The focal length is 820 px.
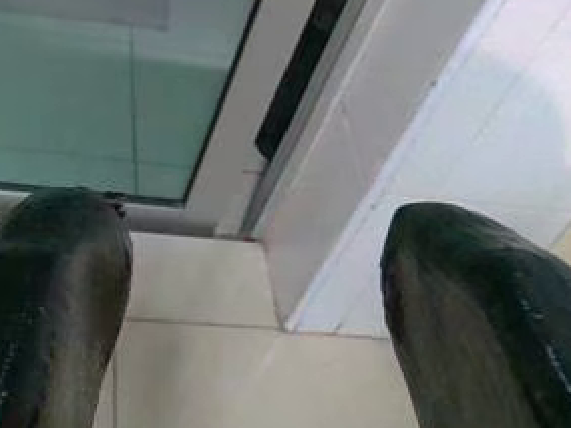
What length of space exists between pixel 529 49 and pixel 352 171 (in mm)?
224

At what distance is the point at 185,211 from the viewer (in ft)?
3.51

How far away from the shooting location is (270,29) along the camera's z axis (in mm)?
860

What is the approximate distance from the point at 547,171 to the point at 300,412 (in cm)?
36.2

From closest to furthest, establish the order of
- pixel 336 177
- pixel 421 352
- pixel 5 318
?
1. pixel 5 318
2. pixel 421 352
3. pixel 336 177

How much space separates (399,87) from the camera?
77.5 centimetres

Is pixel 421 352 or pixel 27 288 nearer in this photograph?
pixel 27 288

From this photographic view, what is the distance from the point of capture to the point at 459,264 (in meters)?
0.08

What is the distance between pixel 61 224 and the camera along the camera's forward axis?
3.23 inches

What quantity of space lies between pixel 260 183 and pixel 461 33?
0.41 m

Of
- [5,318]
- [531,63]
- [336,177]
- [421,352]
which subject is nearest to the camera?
[5,318]

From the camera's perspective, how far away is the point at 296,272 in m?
0.96

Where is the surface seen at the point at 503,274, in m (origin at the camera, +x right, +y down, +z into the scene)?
(0.020, 0.005, 0.078)

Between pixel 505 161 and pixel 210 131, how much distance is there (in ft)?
1.12

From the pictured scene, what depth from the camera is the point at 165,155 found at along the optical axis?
103.3 cm

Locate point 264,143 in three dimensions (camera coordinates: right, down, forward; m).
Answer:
(-0.027, -0.086, 1.003)

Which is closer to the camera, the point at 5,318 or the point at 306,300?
the point at 5,318

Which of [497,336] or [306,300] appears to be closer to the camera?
[497,336]

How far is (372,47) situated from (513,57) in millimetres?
144

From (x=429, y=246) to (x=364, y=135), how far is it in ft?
2.48

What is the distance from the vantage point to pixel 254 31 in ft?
2.82

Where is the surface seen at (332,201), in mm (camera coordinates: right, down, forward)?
(50, -14, 908)

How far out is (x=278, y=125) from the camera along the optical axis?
984 mm
